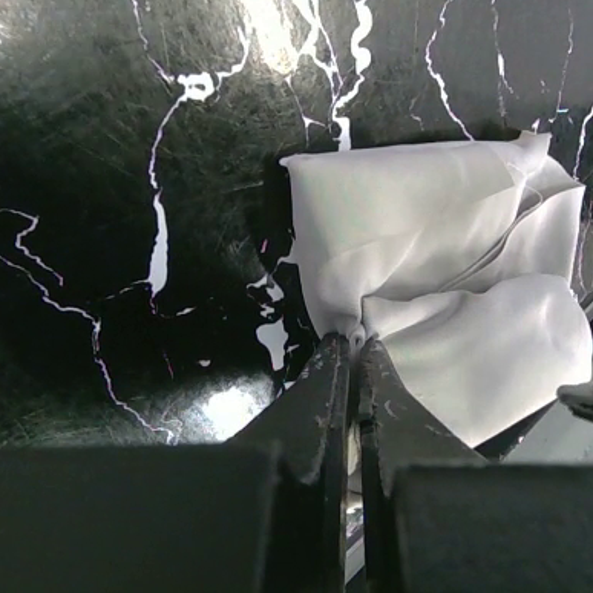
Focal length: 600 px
depth to the cloth near 432,248 (meters) = 0.153
the cloth near 432,248 lateral side = right
